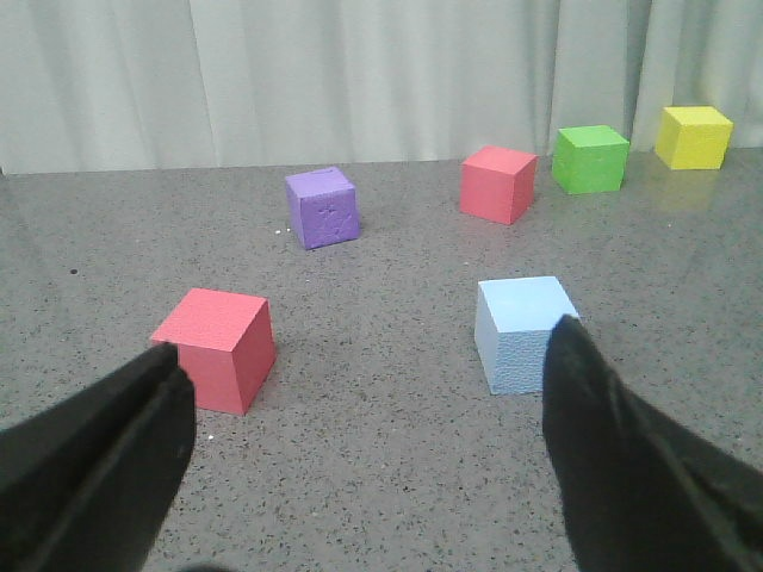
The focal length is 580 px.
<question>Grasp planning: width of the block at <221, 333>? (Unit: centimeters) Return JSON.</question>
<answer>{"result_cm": 9.4}</answer>
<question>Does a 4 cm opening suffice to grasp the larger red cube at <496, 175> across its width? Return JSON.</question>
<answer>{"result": false}</answer>
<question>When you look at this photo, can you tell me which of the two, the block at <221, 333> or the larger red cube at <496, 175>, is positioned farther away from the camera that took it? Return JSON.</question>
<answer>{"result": "larger red cube"}</answer>
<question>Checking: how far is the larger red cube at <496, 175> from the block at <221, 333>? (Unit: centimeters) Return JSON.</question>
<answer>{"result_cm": 33.9}</answer>
